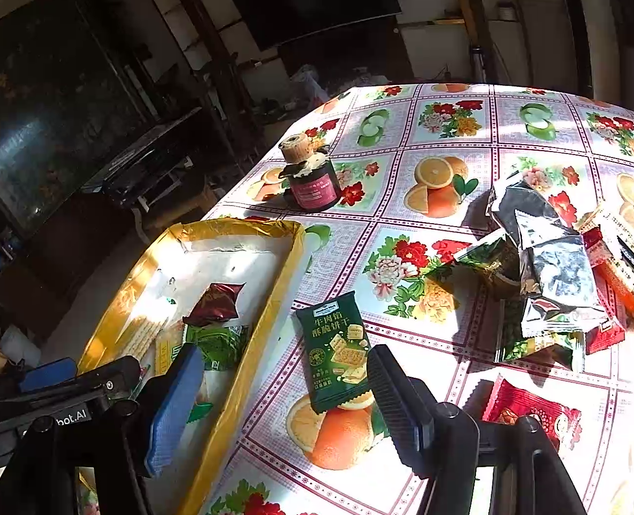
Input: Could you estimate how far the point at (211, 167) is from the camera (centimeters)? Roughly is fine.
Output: 154 centimeters.
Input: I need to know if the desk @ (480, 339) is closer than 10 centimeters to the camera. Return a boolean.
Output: False
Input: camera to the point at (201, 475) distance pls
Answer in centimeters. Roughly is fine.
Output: 14 centimeters.
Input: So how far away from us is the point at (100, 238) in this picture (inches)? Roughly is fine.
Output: 94 inches.
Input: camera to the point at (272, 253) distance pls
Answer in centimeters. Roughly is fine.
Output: 33 centimeters.
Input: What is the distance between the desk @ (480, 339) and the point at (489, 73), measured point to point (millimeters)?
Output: 2090 millimeters.
